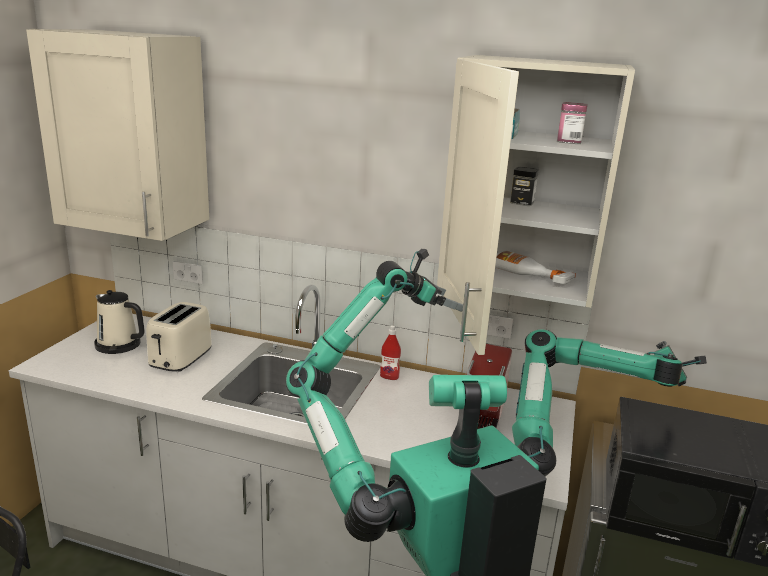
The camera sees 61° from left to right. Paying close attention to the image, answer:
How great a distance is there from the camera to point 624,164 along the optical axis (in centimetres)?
220.3

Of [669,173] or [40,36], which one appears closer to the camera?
[669,173]

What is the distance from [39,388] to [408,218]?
5.207ft

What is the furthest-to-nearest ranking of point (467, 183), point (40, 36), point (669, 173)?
1. point (40, 36)
2. point (669, 173)
3. point (467, 183)

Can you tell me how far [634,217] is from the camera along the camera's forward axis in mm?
2252

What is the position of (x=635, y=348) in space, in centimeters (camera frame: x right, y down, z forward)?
(92.4, 22.2, 240.9)

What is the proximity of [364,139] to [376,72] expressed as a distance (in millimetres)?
243

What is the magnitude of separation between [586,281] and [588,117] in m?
0.547

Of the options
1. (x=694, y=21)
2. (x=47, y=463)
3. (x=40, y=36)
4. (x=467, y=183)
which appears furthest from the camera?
(x=47, y=463)

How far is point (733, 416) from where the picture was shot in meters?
2.385

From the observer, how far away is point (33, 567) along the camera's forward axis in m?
2.793

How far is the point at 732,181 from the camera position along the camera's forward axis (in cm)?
212.2

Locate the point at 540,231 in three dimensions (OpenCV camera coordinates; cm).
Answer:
(55.9, -20.2, 234.0)

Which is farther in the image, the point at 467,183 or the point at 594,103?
the point at 594,103

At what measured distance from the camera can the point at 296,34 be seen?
2.388 m

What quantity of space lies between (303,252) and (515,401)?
1.029m

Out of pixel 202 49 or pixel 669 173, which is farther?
pixel 202 49

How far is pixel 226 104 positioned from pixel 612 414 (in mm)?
1922

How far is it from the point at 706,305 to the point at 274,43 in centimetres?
181.2

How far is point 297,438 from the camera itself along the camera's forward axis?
7.262 ft

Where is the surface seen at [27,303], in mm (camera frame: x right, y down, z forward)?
(-1568, 68, 2884)

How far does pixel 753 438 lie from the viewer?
197.8cm

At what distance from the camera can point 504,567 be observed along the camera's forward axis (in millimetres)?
1524
